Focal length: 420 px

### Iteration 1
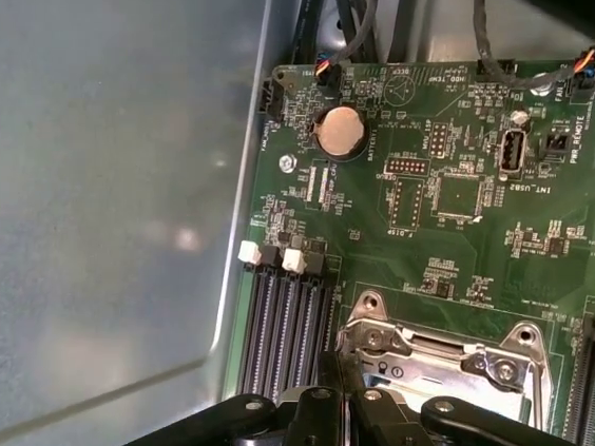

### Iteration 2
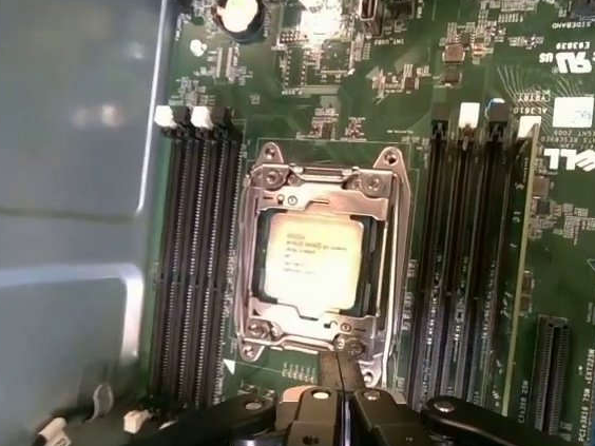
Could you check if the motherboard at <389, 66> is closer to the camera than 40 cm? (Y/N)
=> Y
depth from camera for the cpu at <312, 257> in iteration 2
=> About 18 cm.
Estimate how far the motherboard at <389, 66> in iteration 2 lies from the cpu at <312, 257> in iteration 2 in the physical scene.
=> Best guess: 9 cm.
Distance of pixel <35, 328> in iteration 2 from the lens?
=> Around 16 cm.
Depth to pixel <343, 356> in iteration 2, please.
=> Its depth is about 16 cm.
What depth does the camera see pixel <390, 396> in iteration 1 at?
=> The camera is 11 cm from pixel <390, 396> in iteration 1.
